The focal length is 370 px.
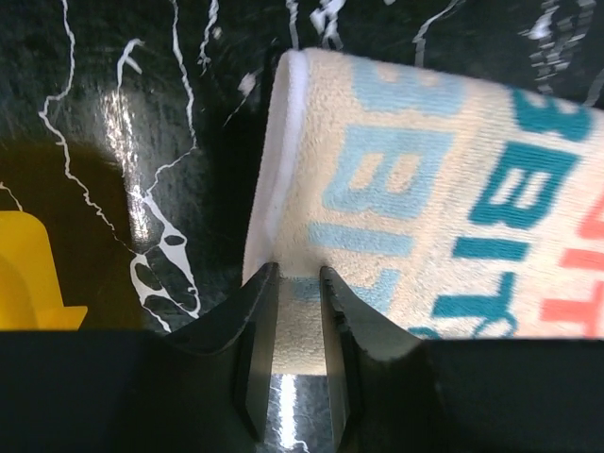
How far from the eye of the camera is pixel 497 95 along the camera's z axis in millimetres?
129

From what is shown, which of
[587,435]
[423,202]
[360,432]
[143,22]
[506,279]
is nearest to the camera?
[587,435]

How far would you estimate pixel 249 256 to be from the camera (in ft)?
0.475

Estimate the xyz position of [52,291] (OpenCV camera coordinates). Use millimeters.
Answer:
(-92, 22, 133)

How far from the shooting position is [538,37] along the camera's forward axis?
145 mm

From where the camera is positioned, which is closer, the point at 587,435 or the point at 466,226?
the point at 587,435

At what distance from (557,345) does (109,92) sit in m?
0.136

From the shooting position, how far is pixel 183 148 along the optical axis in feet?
0.437

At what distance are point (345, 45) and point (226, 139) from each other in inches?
2.16

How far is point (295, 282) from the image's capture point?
0.145m

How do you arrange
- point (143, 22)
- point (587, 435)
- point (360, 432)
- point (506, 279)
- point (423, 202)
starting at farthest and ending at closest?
point (506, 279)
point (423, 202)
point (143, 22)
point (360, 432)
point (587, 435)

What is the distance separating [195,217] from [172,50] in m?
0.059

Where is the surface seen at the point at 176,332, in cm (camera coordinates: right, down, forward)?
(-2.8, 2.3, 8.0)

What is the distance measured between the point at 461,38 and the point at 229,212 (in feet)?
0.366

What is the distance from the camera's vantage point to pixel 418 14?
13.2 centimetres

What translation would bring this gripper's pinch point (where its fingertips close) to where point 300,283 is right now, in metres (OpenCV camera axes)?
(0.001, 0.002, -0.004)

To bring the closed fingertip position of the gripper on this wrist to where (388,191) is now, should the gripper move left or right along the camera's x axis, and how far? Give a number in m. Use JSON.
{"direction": "right", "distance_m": 0.033}

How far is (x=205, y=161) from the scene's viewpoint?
137 millimetres

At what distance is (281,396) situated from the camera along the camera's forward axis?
0.630 feet

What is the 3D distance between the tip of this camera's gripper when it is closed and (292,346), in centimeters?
3.1

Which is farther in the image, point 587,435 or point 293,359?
point 293,359

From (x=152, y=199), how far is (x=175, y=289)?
40mm

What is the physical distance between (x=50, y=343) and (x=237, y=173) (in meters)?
0.112

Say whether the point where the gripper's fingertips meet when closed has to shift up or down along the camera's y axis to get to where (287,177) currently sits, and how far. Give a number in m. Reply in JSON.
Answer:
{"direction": "up", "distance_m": 0.037}

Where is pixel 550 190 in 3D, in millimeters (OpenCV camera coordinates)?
(101, -16, 149)

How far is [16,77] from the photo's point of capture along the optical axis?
11.4 cm

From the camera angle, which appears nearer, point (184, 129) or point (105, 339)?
point (105, 339)
